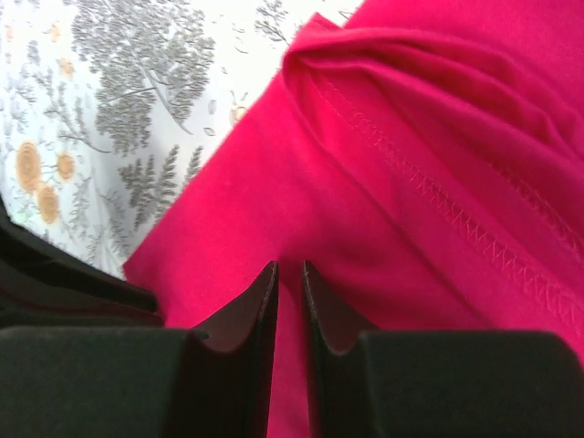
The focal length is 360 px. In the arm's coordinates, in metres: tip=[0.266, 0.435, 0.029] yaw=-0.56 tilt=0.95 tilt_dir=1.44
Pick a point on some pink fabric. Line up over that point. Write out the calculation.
Pink fabric: pixel (408, 155)
Spot straight below the gripper: (293, 267)
Offset right in the image ~ 0.048 m
Offset up in the image ~ 0.043 m
Image right, in the arm's axes = (cos(yaw), sin(yaw)) = (cos(-0.56), sin(-0.56)) = (0.847, -0.531)
Image up, in the arm's axes = (-sin(yaw), cos(yaw)) = (0.531, 0.847)
Move = offset right * image right + offset up * image up = 0.048 * (0.847, -0.531) + 0.043 * (0.531, 0.847) = (0.063, 0.011) m
Target = tip + move = (0.266, 0.435) + (0.063, 0.011) = (0.329, 0.446) m
Distance to move = sqrt(0.063**2 + 0.011**2) = 0.064 m
Lined up before moving (within 0.02 m)? 0.064 >= 0.02, so no
